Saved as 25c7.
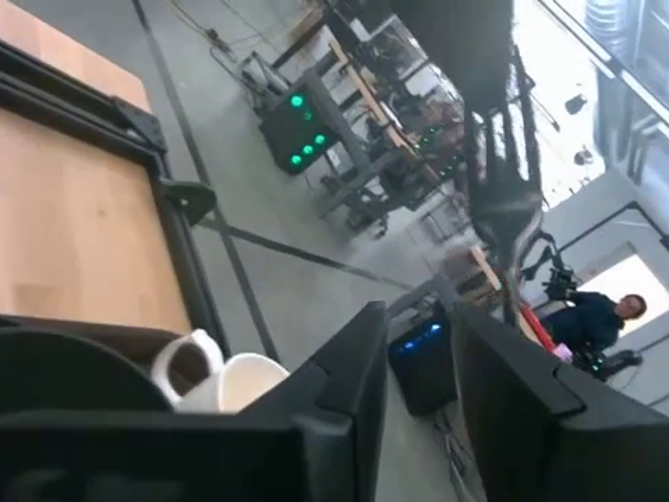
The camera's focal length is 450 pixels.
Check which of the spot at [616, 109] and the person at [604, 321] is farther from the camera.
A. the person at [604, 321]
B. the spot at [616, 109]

B. the spot at [616, 109]

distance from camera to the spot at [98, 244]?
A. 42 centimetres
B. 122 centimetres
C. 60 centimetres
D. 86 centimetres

A. 42 centimetres

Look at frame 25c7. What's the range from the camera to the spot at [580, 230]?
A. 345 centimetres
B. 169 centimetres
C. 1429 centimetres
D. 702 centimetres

A. 345 centimetres

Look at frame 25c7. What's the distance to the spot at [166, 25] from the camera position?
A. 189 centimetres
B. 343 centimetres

B. 343 centimetres

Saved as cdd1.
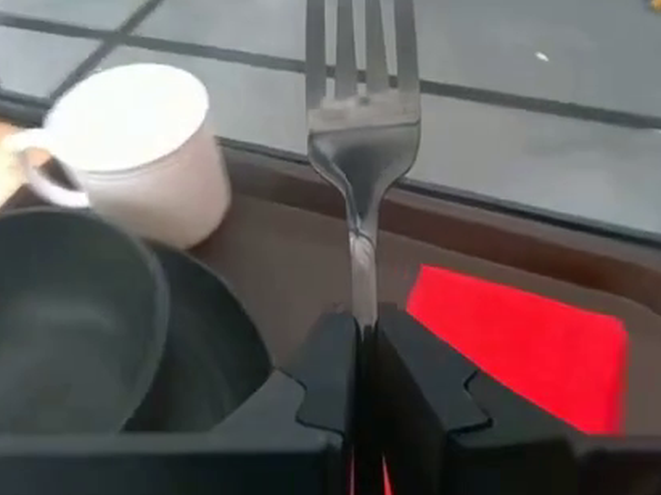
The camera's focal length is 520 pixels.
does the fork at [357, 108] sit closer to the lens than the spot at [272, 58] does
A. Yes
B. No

A. Yes

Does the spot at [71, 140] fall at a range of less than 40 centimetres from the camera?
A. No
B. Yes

B. Yes

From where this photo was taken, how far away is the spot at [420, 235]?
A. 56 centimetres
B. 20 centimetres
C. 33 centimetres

C. 33 centimetres

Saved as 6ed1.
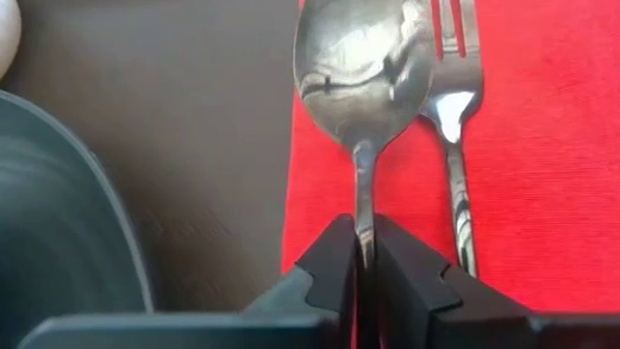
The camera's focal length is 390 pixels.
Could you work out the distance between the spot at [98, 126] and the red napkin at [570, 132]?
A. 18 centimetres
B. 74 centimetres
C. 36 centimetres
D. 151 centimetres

A. 18 centimetres

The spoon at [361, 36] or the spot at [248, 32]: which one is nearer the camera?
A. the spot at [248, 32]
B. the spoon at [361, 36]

B. the spoon at [361, 36]

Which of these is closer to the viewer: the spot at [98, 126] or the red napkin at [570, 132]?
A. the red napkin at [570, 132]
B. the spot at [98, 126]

A. the red napkin at [570, 132]

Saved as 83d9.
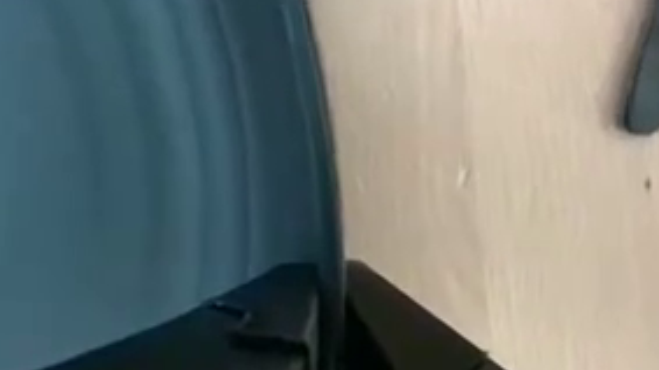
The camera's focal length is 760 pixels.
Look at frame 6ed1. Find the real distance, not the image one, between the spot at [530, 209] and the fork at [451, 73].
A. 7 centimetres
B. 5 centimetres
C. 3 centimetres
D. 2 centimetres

B. 5 centimetres

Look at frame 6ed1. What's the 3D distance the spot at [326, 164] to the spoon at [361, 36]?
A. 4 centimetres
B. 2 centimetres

A. 4 centimetres

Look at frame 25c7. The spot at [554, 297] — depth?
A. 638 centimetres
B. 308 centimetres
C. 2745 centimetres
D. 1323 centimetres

B. 308 centimetres

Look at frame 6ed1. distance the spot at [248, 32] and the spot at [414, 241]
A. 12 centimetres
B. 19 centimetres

A. 12 centimetres

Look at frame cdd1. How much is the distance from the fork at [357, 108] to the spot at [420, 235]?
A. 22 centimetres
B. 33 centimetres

A. 22 centimetres

